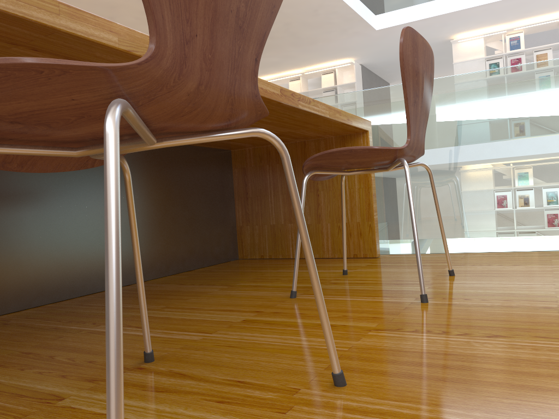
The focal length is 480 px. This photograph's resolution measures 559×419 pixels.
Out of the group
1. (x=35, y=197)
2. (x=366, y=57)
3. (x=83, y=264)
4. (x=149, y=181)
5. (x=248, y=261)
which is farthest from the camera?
(x=366, y=57)

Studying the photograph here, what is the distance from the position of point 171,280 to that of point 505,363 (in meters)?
1.37

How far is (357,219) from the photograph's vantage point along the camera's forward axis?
2.16 m

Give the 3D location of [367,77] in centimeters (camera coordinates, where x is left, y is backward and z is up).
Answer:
(-167, -918, 251)

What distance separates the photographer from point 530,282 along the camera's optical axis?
133cm

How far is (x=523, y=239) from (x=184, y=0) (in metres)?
1.91

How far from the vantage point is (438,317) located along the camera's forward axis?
3.36 feet

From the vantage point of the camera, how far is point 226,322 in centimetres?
111

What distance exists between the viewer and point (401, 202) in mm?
2189

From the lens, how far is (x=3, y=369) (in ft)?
2.85

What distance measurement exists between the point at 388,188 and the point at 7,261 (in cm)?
154

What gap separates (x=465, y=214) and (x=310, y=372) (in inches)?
61.1

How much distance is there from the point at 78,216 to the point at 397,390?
1.31 meters

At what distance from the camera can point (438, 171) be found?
212 cm

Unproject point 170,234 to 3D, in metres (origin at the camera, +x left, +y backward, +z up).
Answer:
(0.46, -2.03, -0.10)

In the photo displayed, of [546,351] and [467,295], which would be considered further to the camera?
[467,295]

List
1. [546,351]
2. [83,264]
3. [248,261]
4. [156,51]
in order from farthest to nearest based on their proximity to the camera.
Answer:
[248,261] > [83,264] > [546,351] > [156,51]

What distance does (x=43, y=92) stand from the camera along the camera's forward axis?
1.38 ft

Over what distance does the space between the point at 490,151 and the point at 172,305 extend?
1458 millimetres

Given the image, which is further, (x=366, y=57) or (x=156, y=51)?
(x=366, y=57)

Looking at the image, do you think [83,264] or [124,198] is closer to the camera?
[83,264]

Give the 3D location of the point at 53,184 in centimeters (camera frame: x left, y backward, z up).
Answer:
(73, -156, 8)

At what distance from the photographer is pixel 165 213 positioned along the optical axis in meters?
2.01
